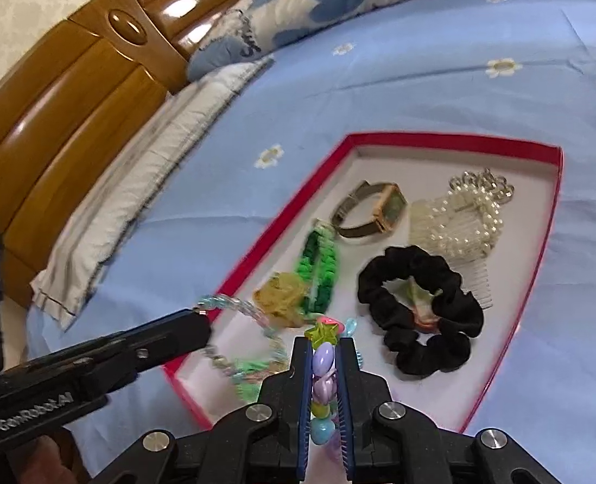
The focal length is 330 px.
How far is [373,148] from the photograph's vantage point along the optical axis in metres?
0.322

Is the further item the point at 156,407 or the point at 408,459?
the point at 156,407

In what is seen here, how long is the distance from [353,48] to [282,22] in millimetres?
318

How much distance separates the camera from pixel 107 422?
27.8 centimetres

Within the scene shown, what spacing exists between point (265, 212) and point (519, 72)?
1.086ft

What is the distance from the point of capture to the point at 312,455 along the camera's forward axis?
0.558ft

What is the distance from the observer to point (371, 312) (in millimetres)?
202

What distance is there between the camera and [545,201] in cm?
18.7

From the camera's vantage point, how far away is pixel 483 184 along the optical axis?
0.221 m

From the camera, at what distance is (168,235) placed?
463 millimetres

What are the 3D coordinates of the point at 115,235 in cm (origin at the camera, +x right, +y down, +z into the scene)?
(-33.7, -1.7, 55.5)

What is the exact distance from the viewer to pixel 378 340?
0.199 meters

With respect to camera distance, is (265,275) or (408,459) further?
(265,275)

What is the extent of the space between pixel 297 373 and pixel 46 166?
101.7 centimetres

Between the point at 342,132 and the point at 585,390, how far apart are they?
351mm

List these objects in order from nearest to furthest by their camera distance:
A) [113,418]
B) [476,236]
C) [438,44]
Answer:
[476,236], [113,418], [438,44]

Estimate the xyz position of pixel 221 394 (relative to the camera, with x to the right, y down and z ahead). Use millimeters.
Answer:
(-60, 116, 233)
